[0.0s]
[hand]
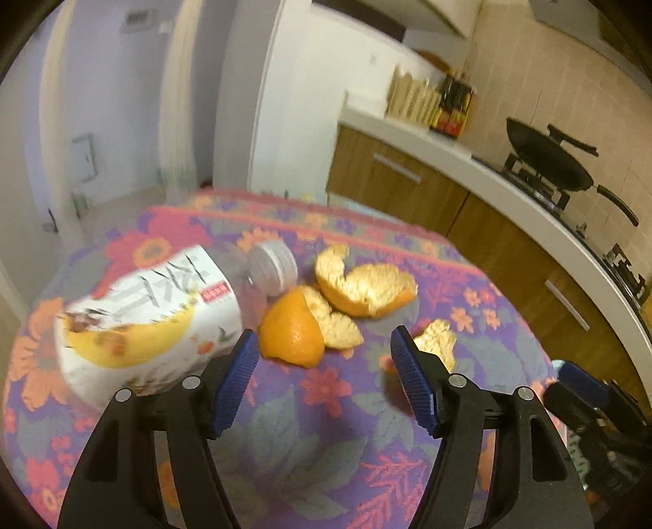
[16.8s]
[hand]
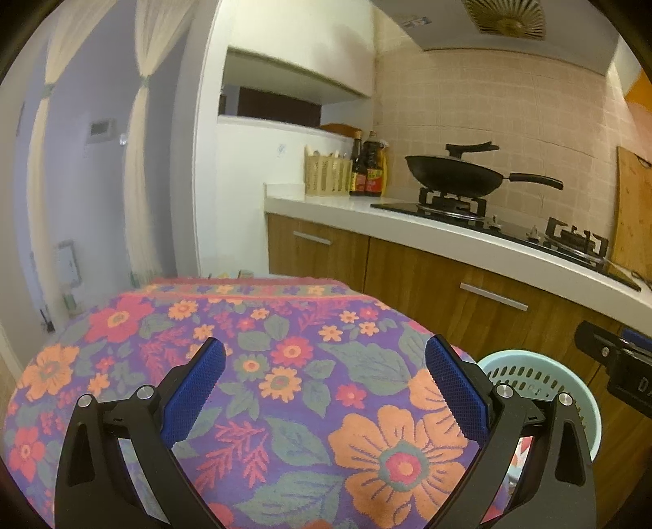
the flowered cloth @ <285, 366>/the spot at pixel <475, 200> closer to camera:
The flowered cloth @ <285, 366>
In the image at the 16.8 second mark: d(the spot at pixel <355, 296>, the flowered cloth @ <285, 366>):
18 centimetres
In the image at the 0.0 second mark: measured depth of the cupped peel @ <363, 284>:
19 centimetres
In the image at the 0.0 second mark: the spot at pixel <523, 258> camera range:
37 centimetres
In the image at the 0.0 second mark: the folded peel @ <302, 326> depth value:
16 centimetres
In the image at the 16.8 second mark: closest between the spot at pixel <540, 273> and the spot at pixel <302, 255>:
The spot at pixel <540, 273>
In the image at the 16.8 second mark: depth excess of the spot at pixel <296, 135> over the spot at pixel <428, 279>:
30 centimetres
